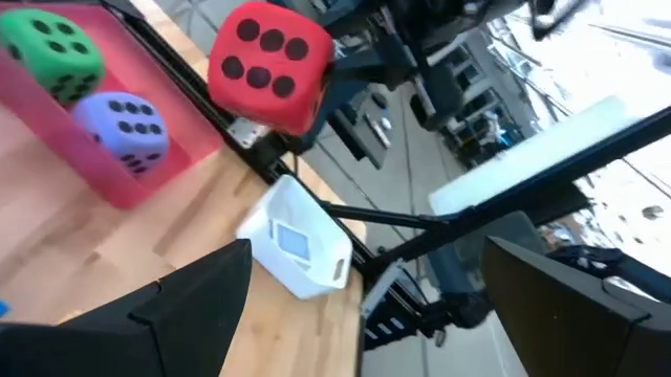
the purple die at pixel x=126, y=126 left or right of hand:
left
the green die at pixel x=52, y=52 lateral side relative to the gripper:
left
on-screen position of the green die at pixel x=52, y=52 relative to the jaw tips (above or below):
above
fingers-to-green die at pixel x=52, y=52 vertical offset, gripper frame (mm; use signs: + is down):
-73
